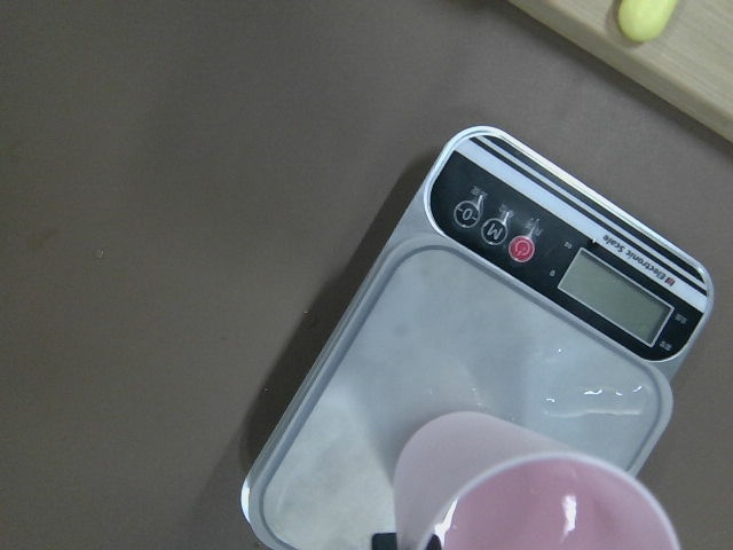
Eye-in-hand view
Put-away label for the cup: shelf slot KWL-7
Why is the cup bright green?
It's actually pink, not green.

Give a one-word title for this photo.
Weighing

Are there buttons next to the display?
Yes, there are.

Depth of point (557, 409) from the viewer? Tell me briefly.
Estimated at 226 mm.

What's the depth of the scale at pixel (458, 343) in this frame? Tell me briefly.
220 mm or so.

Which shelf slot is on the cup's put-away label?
The label gives shelf slot KWL-7.

